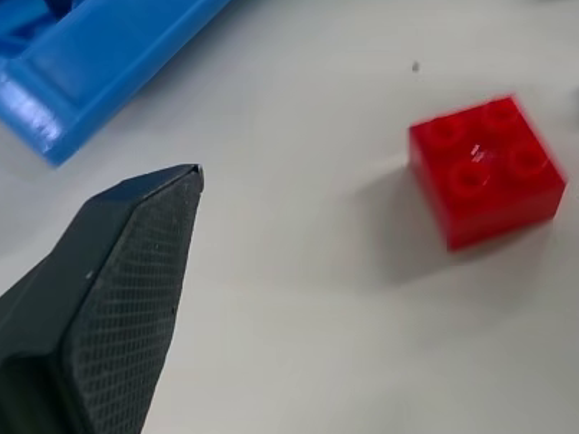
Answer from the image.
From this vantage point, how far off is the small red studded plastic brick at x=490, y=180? 14.6 cm
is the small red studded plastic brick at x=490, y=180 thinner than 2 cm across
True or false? false
